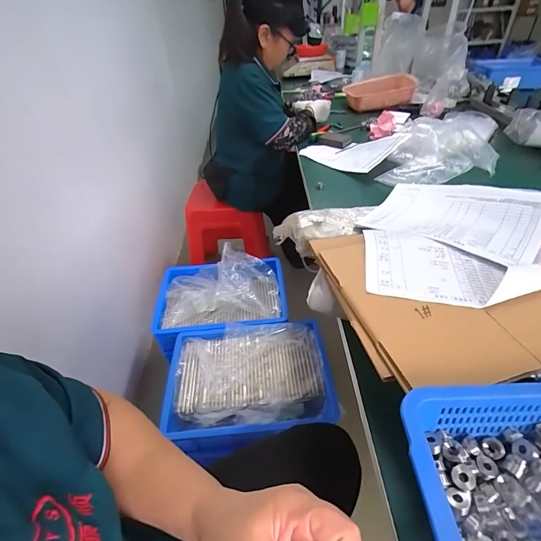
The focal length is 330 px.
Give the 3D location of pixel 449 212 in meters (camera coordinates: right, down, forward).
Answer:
(0.345, -0.113, 0.633)

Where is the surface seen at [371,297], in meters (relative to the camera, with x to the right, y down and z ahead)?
(0.142, 0.039, 0.460)

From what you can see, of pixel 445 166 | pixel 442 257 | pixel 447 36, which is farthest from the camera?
pixel 447 36

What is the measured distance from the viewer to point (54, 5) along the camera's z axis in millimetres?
375

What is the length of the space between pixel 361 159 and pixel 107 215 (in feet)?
2.494

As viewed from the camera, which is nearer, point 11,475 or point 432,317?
point 11,475

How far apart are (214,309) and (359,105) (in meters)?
1.002

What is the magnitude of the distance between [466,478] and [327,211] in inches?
20.42

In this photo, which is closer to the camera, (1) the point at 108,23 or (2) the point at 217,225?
(1) the point at 108,23

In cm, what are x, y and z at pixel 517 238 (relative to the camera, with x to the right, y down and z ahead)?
(40.6, -5.3, 53.9)

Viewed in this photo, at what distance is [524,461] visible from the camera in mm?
316

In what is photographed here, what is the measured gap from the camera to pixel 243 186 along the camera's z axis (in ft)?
4.219

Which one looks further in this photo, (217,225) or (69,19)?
(217,225)

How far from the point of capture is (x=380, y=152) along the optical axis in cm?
92.4

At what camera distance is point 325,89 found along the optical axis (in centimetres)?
155.8

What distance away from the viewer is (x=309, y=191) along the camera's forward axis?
889mm

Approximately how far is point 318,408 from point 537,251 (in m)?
0.533

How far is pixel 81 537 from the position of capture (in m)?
0.211

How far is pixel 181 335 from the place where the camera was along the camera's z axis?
94.5 centimetres

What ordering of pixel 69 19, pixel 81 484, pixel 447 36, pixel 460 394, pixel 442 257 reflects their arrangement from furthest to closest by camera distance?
pixel 447 36 → pixel 442 257 → pixel 69 19 → pixel 460 394 → pixel 81 484

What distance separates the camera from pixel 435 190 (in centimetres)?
69.6

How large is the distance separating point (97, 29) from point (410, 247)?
20.48 inches

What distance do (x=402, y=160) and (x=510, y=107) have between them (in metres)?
0.650
